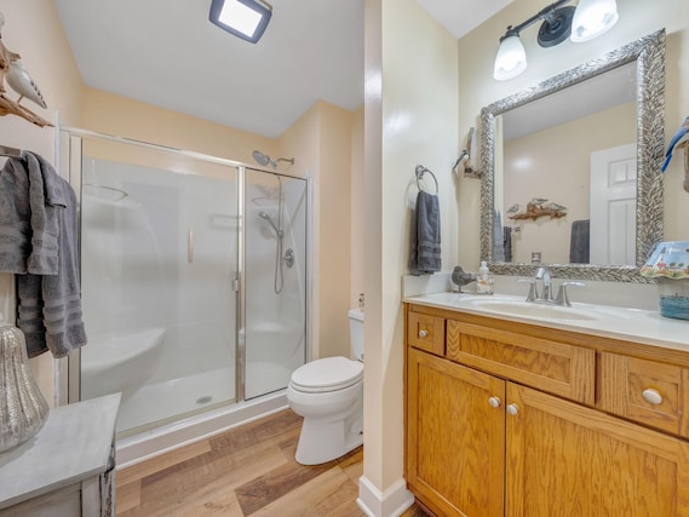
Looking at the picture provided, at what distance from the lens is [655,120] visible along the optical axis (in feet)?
3.25

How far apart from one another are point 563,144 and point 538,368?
1025 mm

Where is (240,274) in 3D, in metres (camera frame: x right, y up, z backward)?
(-0.81, -0.12, -2.06)

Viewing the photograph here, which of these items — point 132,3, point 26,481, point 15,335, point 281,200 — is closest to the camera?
point 26,481

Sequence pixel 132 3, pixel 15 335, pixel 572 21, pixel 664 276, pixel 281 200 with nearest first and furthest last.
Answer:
1. pixel 15 335
2. pixel 664 276
3. pixel 572 21
4. pixel 132 3
5. pixel 281 200

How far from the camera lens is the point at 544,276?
1.17m

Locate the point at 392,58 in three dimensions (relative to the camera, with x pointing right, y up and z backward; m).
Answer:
(0.22, 0.89, -1.19)

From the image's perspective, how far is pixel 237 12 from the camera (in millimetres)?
1341

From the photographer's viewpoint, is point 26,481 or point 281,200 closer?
point 26,481

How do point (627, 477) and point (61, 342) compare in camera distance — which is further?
point (61, 342)

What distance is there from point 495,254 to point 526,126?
2.14ft

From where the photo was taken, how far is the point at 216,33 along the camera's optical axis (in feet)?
4.94

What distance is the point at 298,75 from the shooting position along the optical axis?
186 centimetres

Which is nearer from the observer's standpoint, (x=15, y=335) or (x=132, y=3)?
(x=15, y=335)

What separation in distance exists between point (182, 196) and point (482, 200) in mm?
2080

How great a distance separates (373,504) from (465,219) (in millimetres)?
1463

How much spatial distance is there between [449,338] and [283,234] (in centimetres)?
167

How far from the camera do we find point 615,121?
109 cm

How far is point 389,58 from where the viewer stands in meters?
1.18

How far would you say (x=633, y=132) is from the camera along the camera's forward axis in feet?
3.42

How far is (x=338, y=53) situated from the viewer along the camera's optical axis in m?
1.67

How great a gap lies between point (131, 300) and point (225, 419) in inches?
42.0

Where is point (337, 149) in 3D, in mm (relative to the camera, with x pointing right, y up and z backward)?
(-61, 919, -2243)
